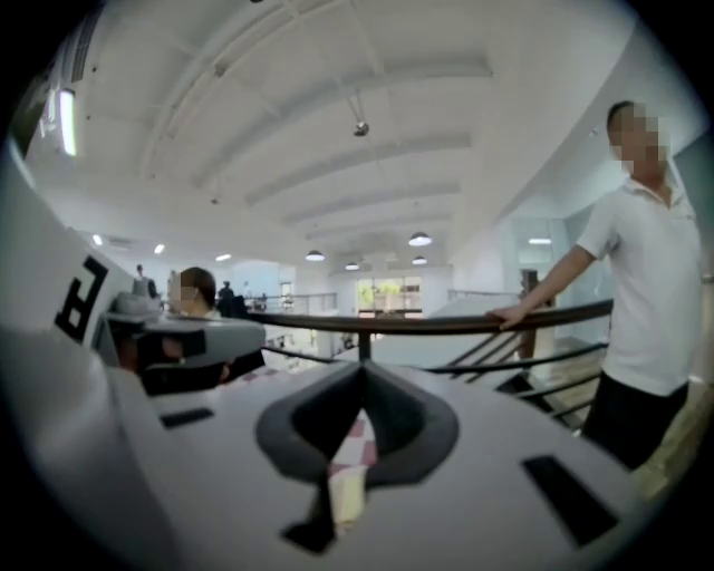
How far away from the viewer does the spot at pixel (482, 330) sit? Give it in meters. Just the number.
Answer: 0.559
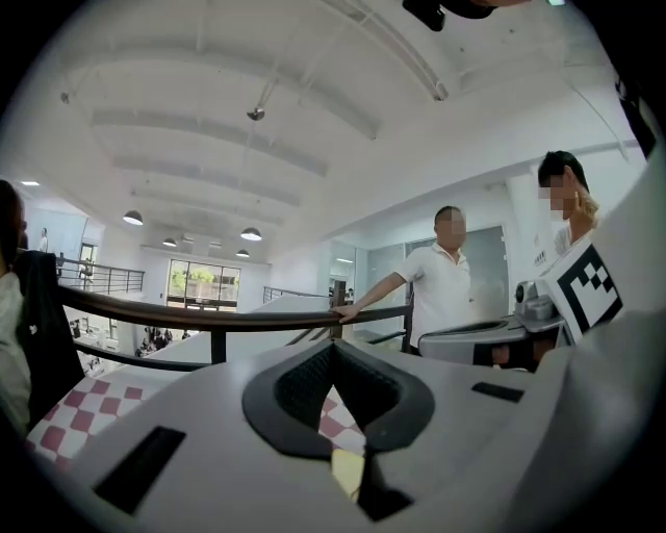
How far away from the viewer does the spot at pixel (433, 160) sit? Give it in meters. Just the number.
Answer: 1.325
